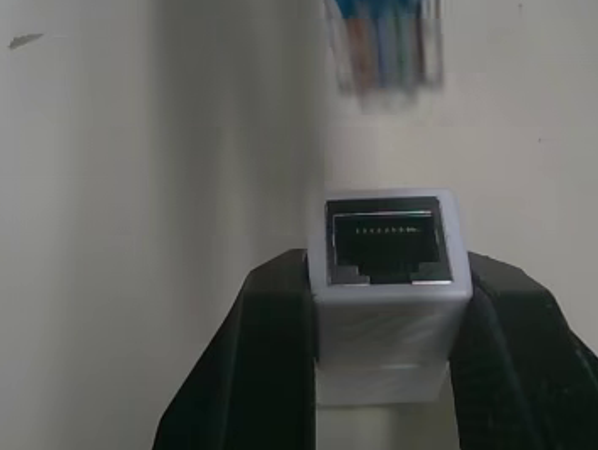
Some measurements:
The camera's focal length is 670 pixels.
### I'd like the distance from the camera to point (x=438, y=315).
8.4cm.

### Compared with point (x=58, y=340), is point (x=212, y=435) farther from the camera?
No.

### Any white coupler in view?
Yes.

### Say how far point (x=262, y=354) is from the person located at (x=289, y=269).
I can't tell, because I don't see any person.

